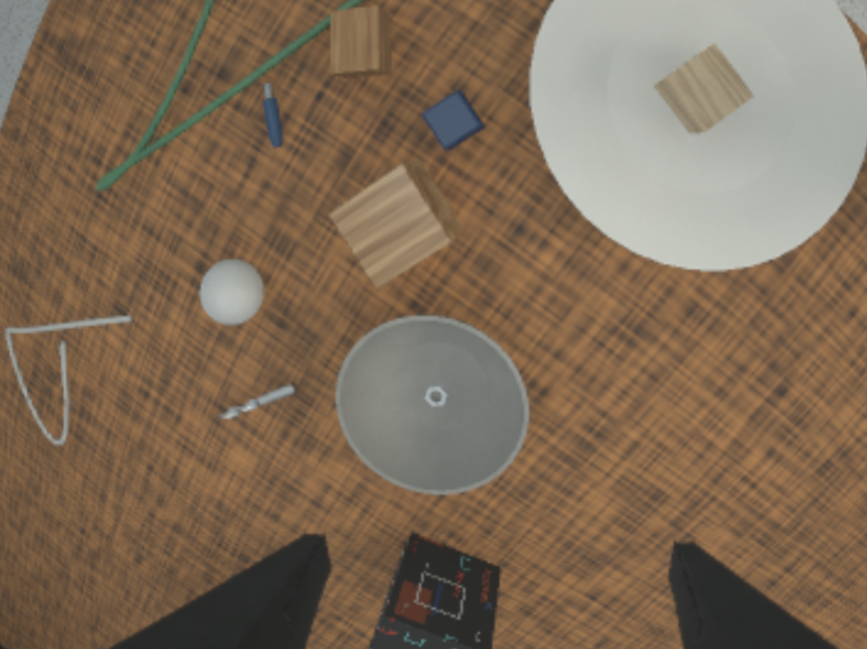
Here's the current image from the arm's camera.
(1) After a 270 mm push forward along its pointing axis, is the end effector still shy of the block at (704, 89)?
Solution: No.
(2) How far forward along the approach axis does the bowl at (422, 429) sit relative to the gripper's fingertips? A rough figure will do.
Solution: Counting only the direction the gripper points, the bowl at (422, 429) is ahead of the jaw tips by 23 cm.
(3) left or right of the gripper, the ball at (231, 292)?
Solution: Relative to the gripper, the ball at (231, 292) is on the left.
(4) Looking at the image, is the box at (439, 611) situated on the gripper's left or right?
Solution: From the hand's current position, the box at (439, 611) is to the left.
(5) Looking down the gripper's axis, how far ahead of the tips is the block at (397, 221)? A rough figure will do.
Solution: For the fingertips to be even with the block at (397, 221), the arm must advance 18 cm.
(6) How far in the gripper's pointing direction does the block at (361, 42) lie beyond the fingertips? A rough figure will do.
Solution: To be level with the block at (361, 42), the gripper must still advance 21 cm.
